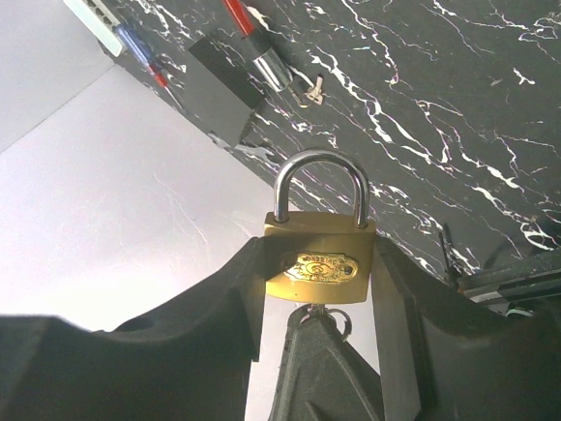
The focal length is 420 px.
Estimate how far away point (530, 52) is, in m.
0.248
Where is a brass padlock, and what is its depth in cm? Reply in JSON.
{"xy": [319, 242], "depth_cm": 13.7}
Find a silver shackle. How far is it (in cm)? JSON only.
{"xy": [313, 155], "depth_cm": 12.6}
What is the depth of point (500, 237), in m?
0.415
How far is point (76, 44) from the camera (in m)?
0.712
